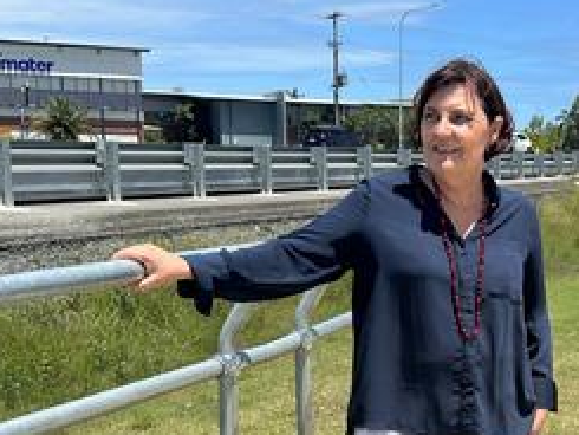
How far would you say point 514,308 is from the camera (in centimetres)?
234

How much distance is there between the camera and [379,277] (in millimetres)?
2326

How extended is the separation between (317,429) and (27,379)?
2.02m

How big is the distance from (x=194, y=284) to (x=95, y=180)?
16193 millimetres

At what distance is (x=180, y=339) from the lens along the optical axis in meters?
8.20

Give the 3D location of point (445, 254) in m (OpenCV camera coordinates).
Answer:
(0.34, 0.08, 2.30)

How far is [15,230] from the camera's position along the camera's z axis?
12.5m

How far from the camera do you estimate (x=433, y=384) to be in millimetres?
2282

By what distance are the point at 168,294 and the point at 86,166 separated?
385 inches

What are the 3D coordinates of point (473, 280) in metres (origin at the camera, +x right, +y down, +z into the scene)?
(0.40, 0.14, 2.30)

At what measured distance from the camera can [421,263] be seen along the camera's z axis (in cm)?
228

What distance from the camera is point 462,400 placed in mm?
2279

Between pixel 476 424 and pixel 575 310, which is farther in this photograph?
pixel 575 310

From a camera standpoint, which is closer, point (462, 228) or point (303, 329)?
point (462, 228)

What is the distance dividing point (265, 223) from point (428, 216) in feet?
41.3

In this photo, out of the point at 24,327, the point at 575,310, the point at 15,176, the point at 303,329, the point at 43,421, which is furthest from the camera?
the point at 15,176

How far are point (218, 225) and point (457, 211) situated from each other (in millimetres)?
11644

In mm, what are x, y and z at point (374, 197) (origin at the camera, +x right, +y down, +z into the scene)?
(191, -45, 2384)

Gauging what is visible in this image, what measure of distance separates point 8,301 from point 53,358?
5.36 metres

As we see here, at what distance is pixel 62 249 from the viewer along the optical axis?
37.3ft

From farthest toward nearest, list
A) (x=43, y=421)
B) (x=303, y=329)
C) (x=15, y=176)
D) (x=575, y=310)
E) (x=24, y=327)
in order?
(x=15, y=176), (x=575, y=310), (x=24, y=327), (x=303, y=329), (x=43, y=421)

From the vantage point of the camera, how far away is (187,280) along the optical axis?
2.27 metres

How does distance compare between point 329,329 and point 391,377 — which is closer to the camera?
point 391,377
